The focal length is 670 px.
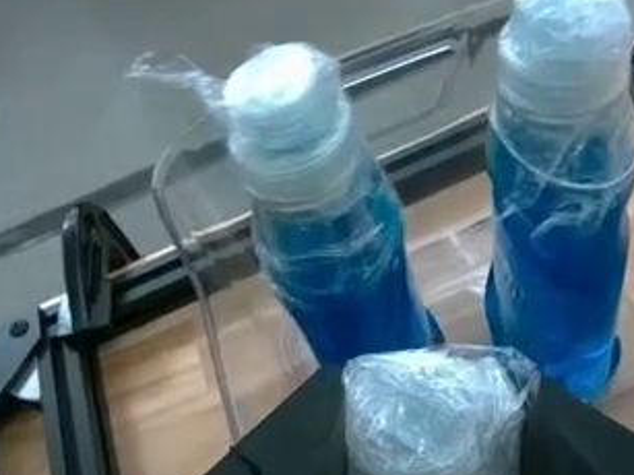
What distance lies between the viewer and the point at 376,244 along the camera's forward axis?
172 millimetres

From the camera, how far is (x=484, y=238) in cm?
31.1

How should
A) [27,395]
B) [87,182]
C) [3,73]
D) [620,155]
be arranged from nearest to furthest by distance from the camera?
[620,155] → [27,395] → [87,182] → [3,73]

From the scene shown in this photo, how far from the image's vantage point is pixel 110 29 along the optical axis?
7.167 ft

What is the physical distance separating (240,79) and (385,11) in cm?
184.1

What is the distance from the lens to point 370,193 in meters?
0.17

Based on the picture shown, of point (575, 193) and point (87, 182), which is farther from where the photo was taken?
point (87, 182)

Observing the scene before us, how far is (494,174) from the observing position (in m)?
0.18

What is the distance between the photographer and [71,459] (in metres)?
0.28

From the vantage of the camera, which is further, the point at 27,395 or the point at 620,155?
the point at 27,395

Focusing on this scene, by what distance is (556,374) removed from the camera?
0.22 m

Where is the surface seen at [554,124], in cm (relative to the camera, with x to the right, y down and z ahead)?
(5.6, -2.6, 15.5)

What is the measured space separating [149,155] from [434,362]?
68.51 inches

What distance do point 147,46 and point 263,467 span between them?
7.046 feet

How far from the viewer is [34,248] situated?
1.68 meters

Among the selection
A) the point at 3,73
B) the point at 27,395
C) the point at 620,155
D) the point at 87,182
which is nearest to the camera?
the point at 620,155

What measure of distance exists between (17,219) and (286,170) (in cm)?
176.6

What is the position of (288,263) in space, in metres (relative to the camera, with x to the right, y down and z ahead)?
(-0.007, 0.007, 0.171)

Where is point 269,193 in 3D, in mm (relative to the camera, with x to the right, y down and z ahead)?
(-11, -10, 157)

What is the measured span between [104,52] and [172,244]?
1.96 metres

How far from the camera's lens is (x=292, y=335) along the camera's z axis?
308 mm

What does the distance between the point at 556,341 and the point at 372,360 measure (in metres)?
0.12

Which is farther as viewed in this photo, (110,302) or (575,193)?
(110,302)
